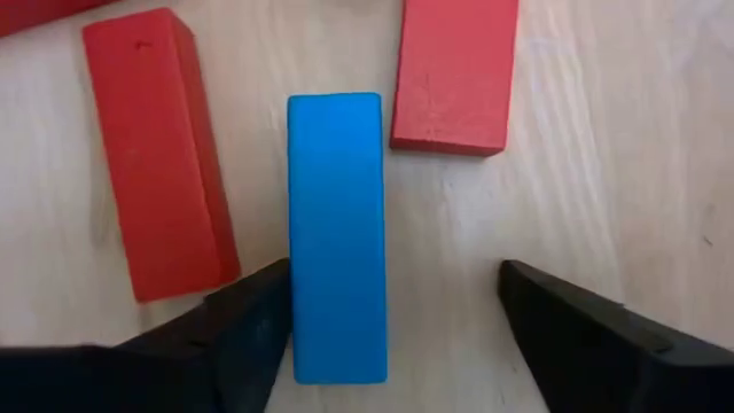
Next target the red block at column 159, row 212: what gripper-frame move gets the fingertips there in cm? Return JSON. Count right and down and forward as positive. Answer: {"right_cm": -6.0, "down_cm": -2.4, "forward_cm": -1.5}
Would a move to the left bring the gripper in line with the single blue block at column 334, row 234? Return JSON. Answer: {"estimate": true}
Please report the up or down distance, in the wrist camera image, between the gripper's pointing line and the single blue block at column 334, row 234. Give it in cm. Return JSON. Count down as positive. Answer: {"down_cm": -2.3}
